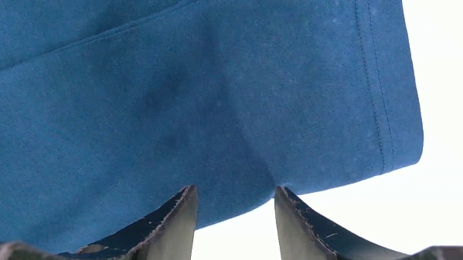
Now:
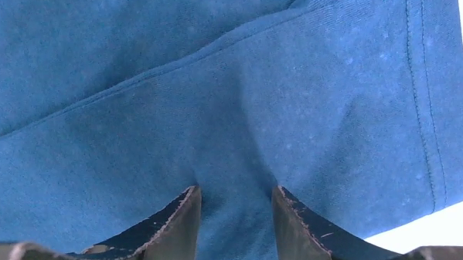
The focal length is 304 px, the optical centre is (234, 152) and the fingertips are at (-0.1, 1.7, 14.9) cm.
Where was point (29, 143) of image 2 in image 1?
[28, 75]
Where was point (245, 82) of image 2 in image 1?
[214, 31]
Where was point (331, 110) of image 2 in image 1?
[291, 66]
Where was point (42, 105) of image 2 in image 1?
[41, 45]
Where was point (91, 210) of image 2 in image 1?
[76, 143]
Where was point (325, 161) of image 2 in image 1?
[286, 112]
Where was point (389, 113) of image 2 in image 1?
[342, 74]
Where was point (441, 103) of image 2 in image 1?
[387, 68]
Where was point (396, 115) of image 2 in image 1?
[348, 76]
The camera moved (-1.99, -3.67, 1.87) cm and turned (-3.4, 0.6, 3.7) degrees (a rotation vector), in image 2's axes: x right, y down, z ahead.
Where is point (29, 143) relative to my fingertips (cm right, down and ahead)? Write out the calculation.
Match in image 1: (28, 75)
Lens distortion: small
Corrected for the turn = (28, 75) rotated by (3.4, -0.6, -3.7) degrees = (15, 69)
Disparity in y = 69 - 143 = -74 px
Pixels from centre = 69 - 152 = -83 px
Depth = (focal length * move down - pixels from centre * move ahead) / disparity = (304 * (-3.67) - (-83) * 1.87) / (-74) = (-1115.68 - (-155.21)) / (-74) = -960.47 / (-74) = 13.0 cm
Right of the camera = (x - centre x) * depth / focal length = (29 - 234) * 13.0 / 304 = -8.8 cm
Down from the camera = (y - centre y) * depth / focal length = (143 - 152) * 13.0 / 304 = -0.4 cm
Offset = (right, down, depth) - fingertips = (-8.8, -0.4, 13.0) - (-0.1, 1.7, 14.9) = (-8.7, -2.1, -1.9) cm
Would the fingertips close on that exact spot? no
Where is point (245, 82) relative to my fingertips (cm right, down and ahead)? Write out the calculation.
Match in image 1: (214, 31)
Lens distortion: small
Corrected for the turn = (214, 31) rotated by (3.4, -0.6, -3.7) degrees = (202, 11)
Disparity in y = 11 - 82 = -71 px
Pixels from centre = 11 - 152 = -141 px
Depth = (focal length * move down - pixels from centre * move ahead) / disparity = (304 * (-3.67) - (-141) * 1.87) / (-71) = (-1115.68 - (-263.67)) / (-71) = -852.01 / (-71) = 12.0 cm
Right of the camera = (x - centre x) * depth / focal length = (245 - 234) * 12.0 / 304 = 0.4 cm
Down from the camera = (y - centre y) * depth / focal length = (82 - 152) * 12.0 / 304 = -2.8 cm
Offset = (right, down, depth) - fingertips = (0.4, -2.8, 12.0) - (-0.1, 1.7, 14.9) = (0.5, -4.5, -2.9) cm
Would the fingertips close on that exact spot? no
